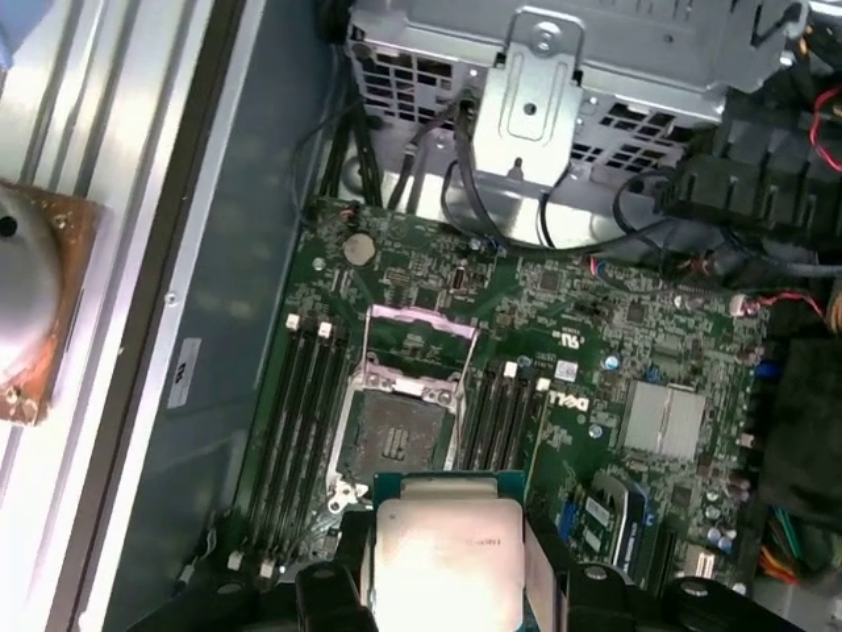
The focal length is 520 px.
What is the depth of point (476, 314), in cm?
33.3
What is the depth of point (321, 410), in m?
0.33
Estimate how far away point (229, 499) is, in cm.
32.5
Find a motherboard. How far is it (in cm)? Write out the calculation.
Pixel: (430, 349)
Edges: (264, 379), (732, 473)
Apparent span = √((732 − 264)² + (473 − 379)²) = 477 px
Actual span ≈ 30.1 cm
Depth = focal length × actual span ÷ apparent span = 520 × 30.1 ÷ 477 = 32.8 cm
